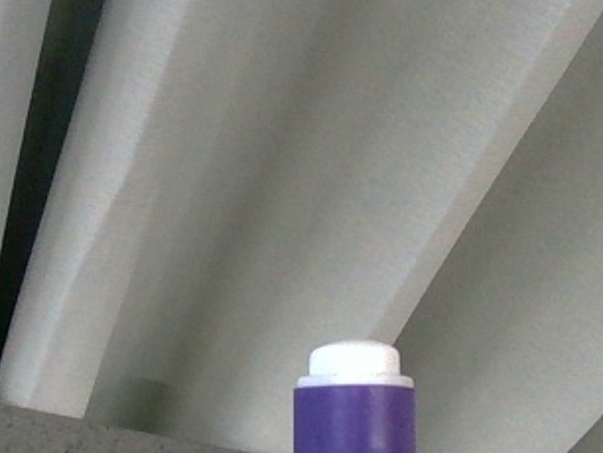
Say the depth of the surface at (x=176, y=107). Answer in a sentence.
That's 28.6cm.
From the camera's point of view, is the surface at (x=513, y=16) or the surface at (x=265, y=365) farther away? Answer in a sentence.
The surface at (x=265, y=365) is more distant.
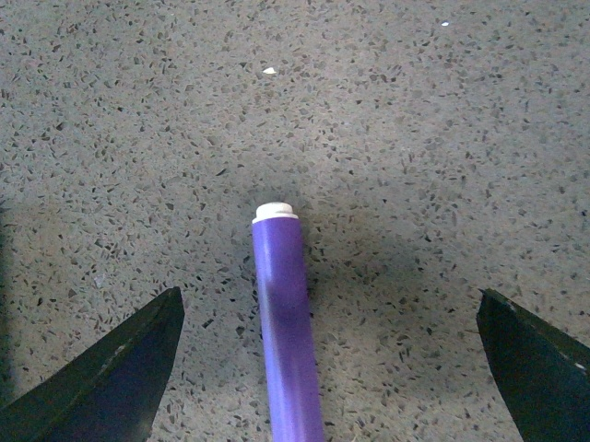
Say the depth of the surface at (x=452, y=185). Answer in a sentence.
That's 13.0cm.
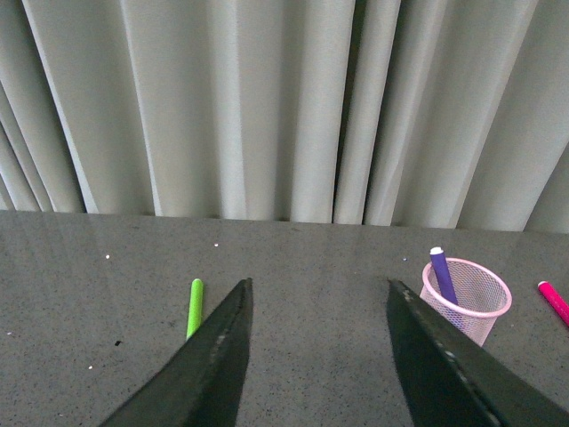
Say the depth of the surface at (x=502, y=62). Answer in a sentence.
That's 50.3cm.
